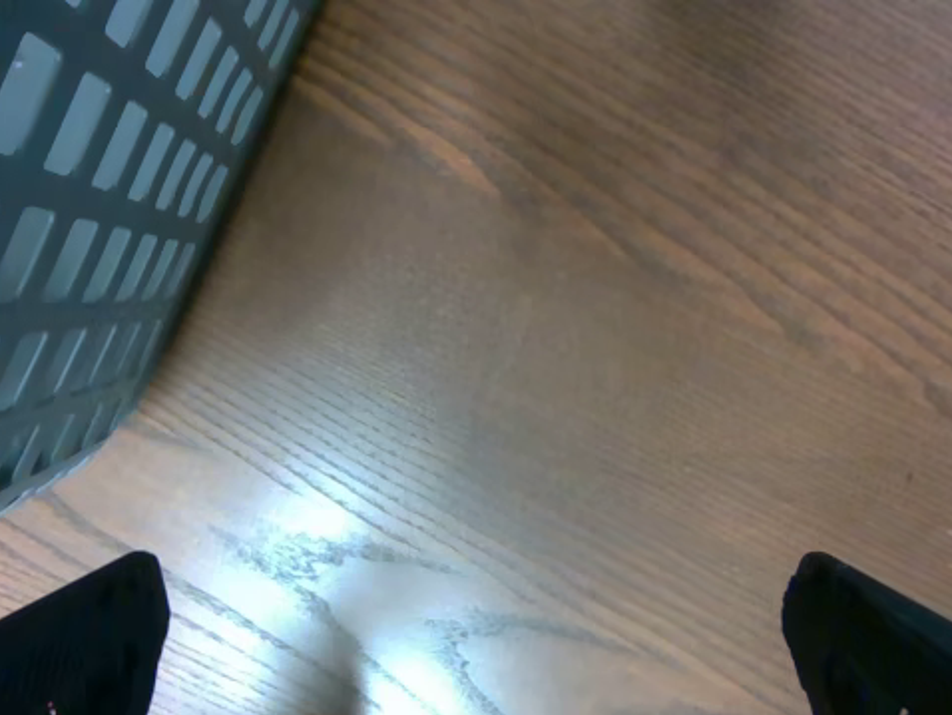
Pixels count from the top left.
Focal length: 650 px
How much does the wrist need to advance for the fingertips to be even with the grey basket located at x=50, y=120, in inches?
3.5
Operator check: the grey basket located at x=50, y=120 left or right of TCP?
left
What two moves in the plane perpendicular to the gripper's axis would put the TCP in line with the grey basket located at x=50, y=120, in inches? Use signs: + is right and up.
(-3.9, 2.2)
